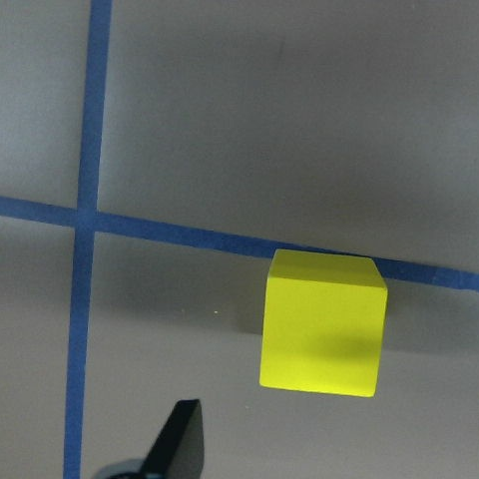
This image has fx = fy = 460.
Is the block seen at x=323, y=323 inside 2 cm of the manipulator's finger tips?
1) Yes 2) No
2
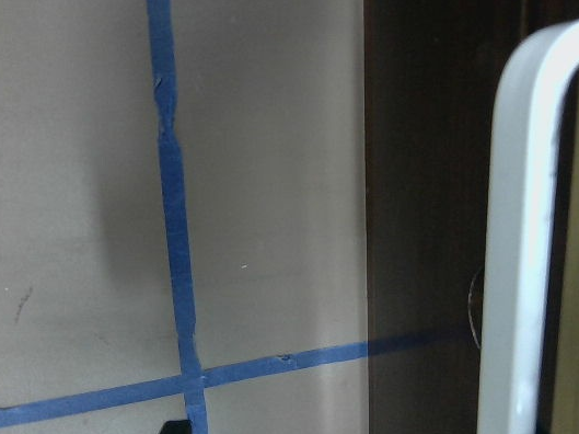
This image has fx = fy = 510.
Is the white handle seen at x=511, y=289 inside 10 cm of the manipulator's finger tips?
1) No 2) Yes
2
